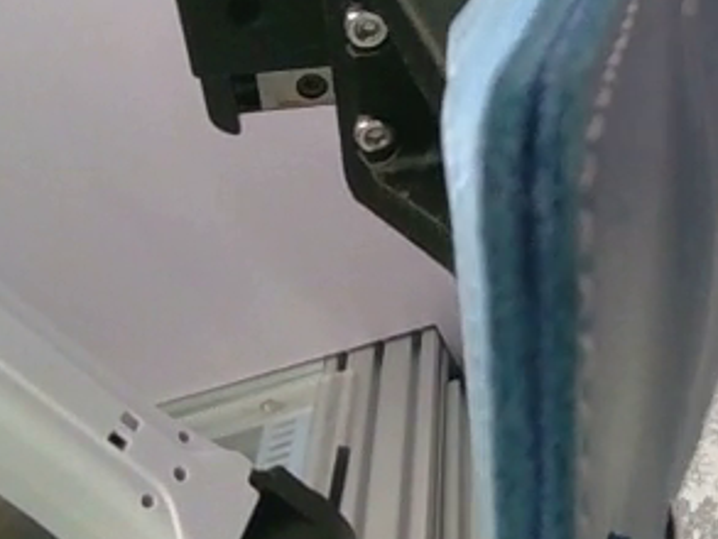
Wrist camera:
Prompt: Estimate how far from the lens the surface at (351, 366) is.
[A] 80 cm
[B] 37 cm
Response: A

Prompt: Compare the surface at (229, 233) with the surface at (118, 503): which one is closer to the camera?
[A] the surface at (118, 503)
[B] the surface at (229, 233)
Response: A

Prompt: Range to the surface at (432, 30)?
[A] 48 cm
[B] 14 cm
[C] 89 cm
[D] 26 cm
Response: B

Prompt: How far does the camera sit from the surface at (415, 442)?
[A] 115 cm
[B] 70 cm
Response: B

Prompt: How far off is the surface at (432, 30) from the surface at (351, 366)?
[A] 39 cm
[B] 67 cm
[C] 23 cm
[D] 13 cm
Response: B

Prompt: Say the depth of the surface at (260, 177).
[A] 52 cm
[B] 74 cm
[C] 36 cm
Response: B

